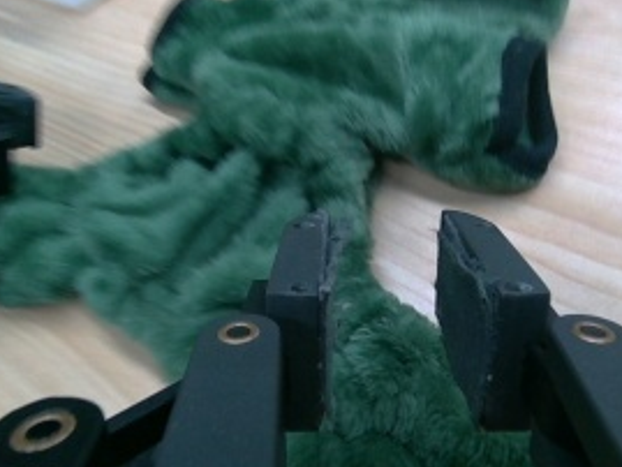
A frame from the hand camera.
Prompt: Tell me how far into the scene the spot at pixel [378, 396] sits, measured from the camera. Answer in a sentence.
Response: The spot at pixel [378, 396] sits 125 millimetres from the camera.

Prompt: Tell me how far into the scene the spot at pixel [311, 181] sits, measured from the camera. Answer in a sentence.
Response: The spot at pixel [311, 181] sits 168 millimetres from the camera.

Prompt: Tell me how far into the scene the spot at pixel [553, 33] sits, measured from the camera. Answer in a sentence.
Response: The spot at pixel [553, 33] sits 205 millimetres from the camera.

Prompt: Tell me how far into the scene the spot at pixel [137, 313] sits, measured from the camera. Answer in a sentence.
Response: The spot at pixel [137, 313] sits 161 millimetres from the camera.

Prompt: Tell me how far into the scene the spot at pixel [93, 260] sits, measured from the camera. Answer in a sentence.
Response: The spot at pixel [93, 260] sits 172 millimetres from the camera.

